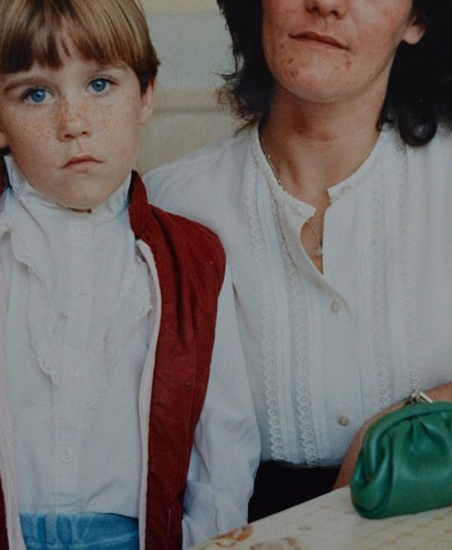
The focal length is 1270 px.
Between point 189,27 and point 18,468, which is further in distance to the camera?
point 189,27

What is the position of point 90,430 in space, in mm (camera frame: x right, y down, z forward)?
(-156, 180, 1477)

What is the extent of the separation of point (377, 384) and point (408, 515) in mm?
555

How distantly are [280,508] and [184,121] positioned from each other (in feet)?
12.6

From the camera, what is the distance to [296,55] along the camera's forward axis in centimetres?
172

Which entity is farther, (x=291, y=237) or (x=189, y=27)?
(x=189, y=27)

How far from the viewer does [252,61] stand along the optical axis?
6.45 feet

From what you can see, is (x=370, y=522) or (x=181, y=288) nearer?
(x=370, y=522)

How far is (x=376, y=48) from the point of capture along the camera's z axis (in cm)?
174

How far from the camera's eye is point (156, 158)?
5423 mm

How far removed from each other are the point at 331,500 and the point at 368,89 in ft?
2.35

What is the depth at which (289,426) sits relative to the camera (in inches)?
70.5

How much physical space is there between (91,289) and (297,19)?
1.63ft

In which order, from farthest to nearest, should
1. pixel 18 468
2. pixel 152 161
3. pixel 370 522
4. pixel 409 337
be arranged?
pixel 152 161 → pixel 409 337 → pixel 18 468 → pixel 370 522

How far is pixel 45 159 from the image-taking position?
1.48 meters

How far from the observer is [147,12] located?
17.7ft

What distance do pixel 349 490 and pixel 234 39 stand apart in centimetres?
93

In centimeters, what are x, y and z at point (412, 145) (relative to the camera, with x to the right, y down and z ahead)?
(27, -19, 184)

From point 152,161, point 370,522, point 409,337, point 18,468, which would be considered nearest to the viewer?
point 370,522

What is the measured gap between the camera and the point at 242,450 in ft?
5.18

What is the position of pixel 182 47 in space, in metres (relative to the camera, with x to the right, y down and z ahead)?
(-0.19, -0.98, 5.44)

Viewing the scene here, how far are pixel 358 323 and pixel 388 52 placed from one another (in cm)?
39

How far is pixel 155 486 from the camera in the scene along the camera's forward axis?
148 cm
